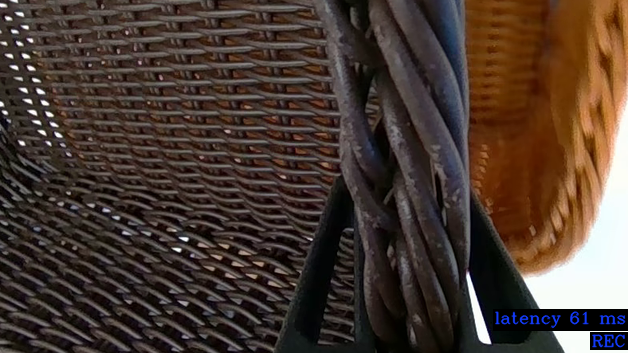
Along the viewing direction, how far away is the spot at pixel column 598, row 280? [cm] 29.7 cm
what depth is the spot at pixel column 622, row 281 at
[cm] 29.0 cm
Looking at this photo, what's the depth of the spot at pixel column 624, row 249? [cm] 28.4 cm
